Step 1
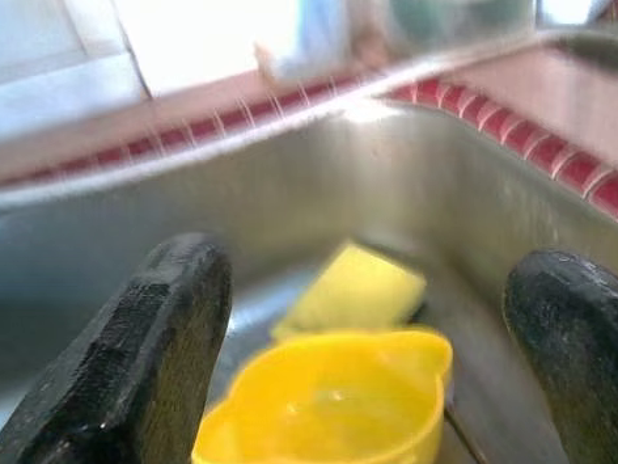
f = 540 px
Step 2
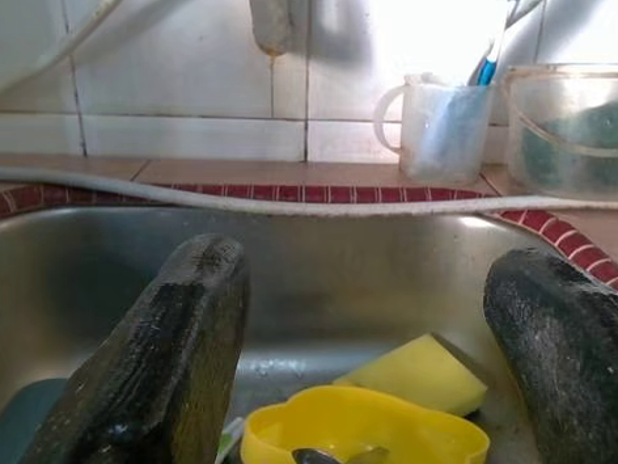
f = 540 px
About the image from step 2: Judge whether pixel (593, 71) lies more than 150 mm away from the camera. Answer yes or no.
yes

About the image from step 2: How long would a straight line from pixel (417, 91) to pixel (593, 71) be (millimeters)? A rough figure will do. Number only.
120

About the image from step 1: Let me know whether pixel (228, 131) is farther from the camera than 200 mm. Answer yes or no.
yes

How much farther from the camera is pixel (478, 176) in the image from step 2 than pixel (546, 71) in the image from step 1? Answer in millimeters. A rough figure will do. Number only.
100

